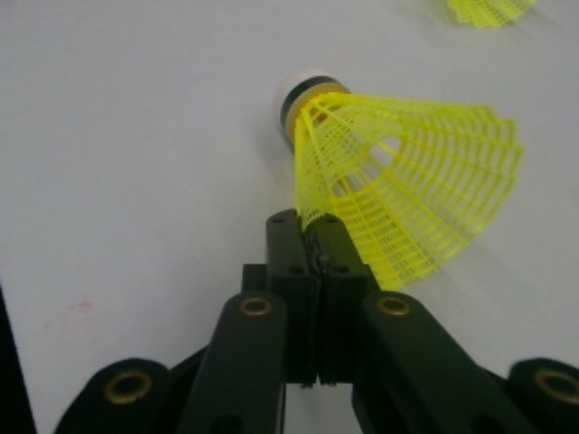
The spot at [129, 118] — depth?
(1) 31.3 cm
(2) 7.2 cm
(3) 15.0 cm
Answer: 3
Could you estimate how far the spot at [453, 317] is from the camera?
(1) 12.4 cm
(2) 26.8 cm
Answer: 1
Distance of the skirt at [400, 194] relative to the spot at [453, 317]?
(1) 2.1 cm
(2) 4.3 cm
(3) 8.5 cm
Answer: 2
